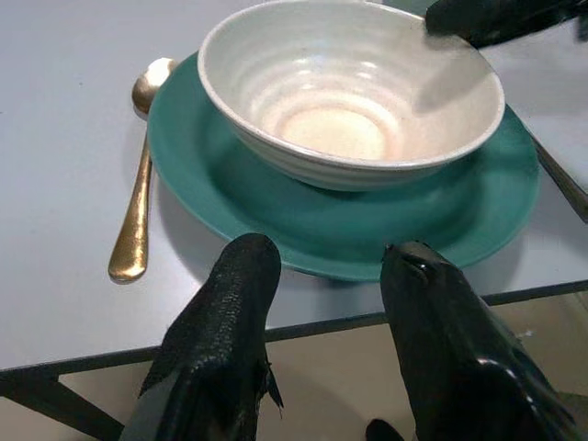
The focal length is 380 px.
further back: the surface at x=233, y=320 or the surface at x=469, y=218 - the surface at x=469, y=218
can see the can - nope
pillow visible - nope
the gold spoon @ x=139, y=202 depth from viewpoint - 194 millimeters
